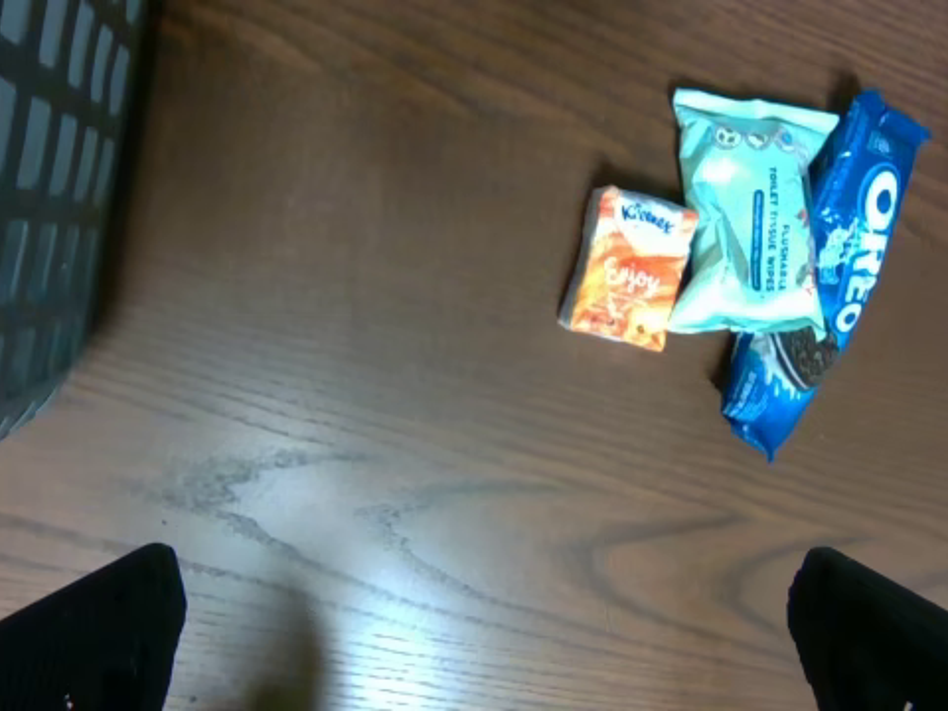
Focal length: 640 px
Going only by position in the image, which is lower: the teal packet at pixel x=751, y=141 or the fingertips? the fingertips
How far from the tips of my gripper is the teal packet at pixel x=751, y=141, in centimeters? approx. 28.7 centimeters
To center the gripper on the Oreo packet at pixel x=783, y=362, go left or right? right
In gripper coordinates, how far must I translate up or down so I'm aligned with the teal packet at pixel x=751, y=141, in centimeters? up: 3.0 centimeters
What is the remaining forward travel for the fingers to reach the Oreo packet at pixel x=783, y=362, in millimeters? approx. 228 millimeters
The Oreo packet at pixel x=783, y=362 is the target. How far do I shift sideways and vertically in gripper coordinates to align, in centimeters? right: 15.6 centimeters, then down: 7.7 centimeters
